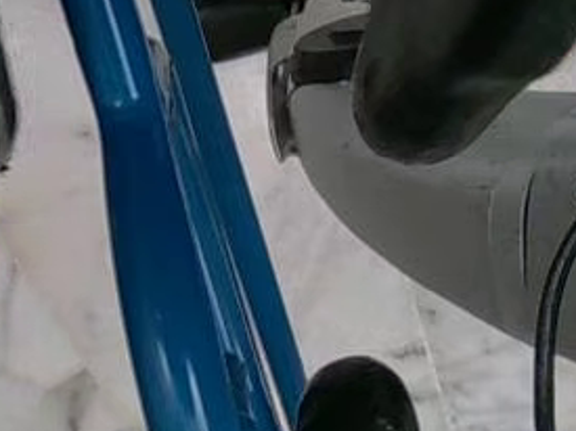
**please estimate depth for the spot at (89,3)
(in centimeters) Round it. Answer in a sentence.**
From where the picture was taken, the spot at (89,3) is about 11 centimeters away.

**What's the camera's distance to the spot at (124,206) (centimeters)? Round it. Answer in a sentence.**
The spot at (124,206) sits 10 centimeters from the camera.

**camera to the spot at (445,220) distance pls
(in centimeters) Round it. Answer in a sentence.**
The spot at (445,220) has a depth from the camera of 33 centimeters.

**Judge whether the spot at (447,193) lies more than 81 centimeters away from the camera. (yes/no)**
No

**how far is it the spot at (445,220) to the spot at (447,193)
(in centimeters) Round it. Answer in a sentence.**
Between the spot at (445,220) and the spot at (447,193), the distance is 1 centimeter.

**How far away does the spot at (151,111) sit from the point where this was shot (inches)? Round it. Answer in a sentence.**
From where the picture was taken, the spot at (151,111) is about 4 inches away.

